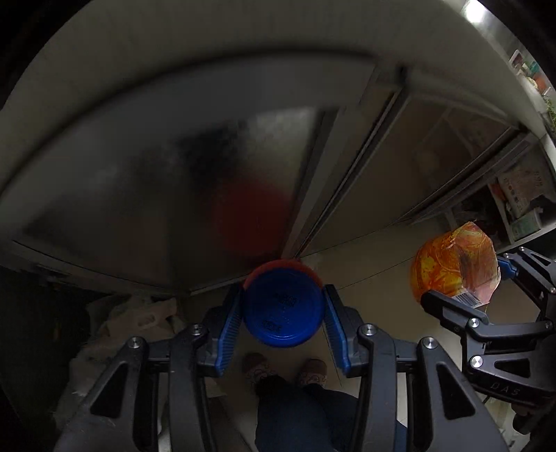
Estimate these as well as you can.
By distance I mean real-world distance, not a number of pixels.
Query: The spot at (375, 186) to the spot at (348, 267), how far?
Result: roughly 49.6cm
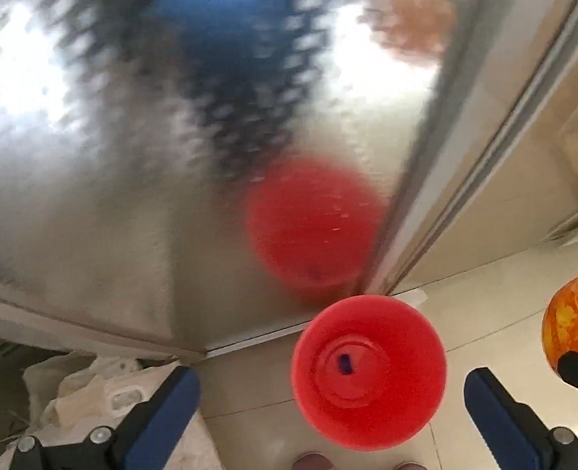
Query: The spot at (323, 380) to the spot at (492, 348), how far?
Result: roughly 39.9cm
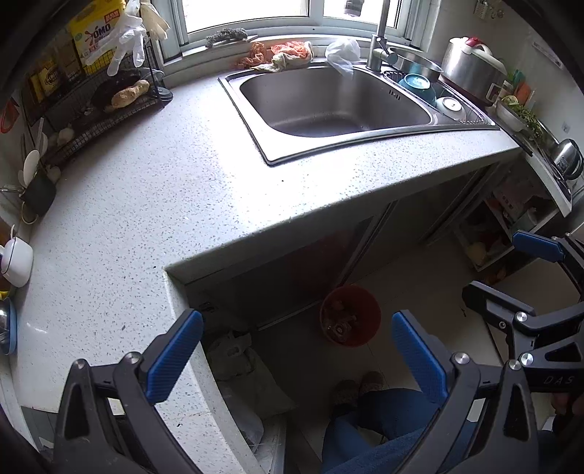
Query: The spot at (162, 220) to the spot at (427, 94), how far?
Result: roughly 69.1cm
